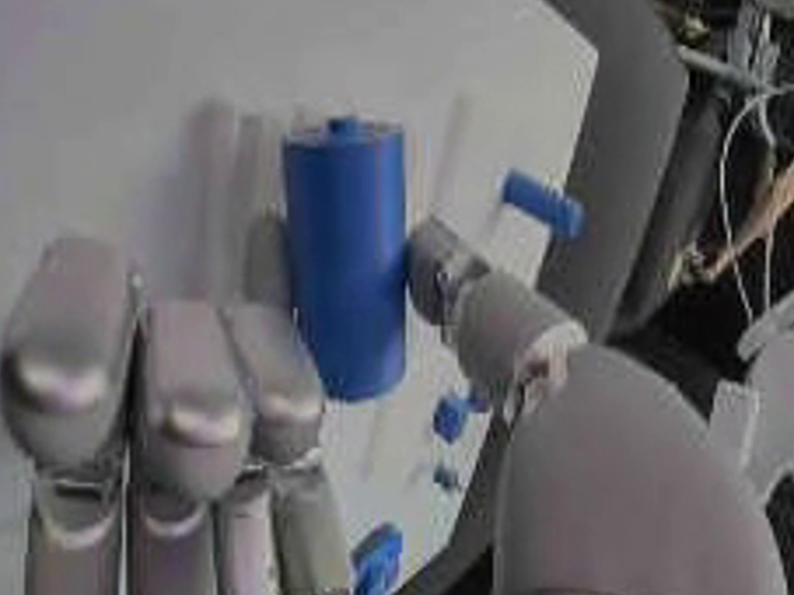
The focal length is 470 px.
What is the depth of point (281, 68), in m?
0.135
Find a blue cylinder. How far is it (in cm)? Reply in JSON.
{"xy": [348, 236], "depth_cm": 12.9}
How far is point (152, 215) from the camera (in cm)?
12.6
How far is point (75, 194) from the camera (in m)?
0.107
